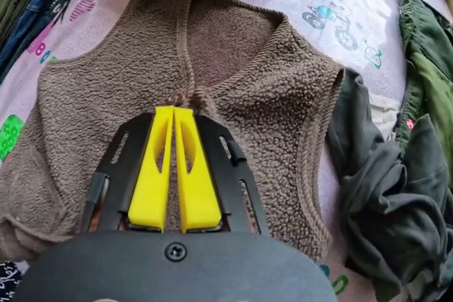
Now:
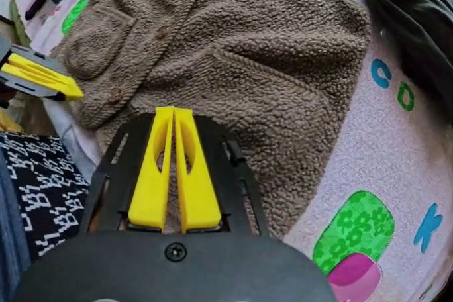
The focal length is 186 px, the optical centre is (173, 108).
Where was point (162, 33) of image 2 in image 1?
hidden
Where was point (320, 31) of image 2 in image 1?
hidden
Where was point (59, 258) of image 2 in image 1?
on the gripper
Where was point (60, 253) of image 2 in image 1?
on the gripper
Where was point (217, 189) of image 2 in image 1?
on the gripper
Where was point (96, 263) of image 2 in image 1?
on the gripper
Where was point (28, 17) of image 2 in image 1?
out of view
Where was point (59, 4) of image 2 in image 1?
out of view
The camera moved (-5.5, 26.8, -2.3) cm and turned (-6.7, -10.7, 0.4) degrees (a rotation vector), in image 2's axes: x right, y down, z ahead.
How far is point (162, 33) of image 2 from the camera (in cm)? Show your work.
In image 1: hidden, so can't triangulate
Depth by eye ≈ 26.0 cm
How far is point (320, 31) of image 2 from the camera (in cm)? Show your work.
In image 1: hidden, so can't triangulate
Depth by eye ≈ 18.5 cm
